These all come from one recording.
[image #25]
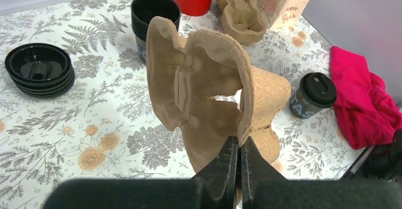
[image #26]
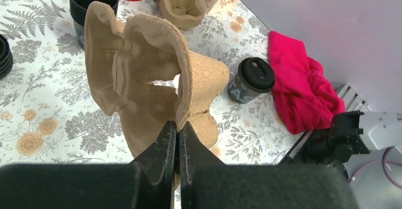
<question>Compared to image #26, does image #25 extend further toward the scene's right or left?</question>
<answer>left</answer>
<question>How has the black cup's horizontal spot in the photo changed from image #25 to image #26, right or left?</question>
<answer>left</answer>
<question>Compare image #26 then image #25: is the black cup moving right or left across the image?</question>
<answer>right</answer>
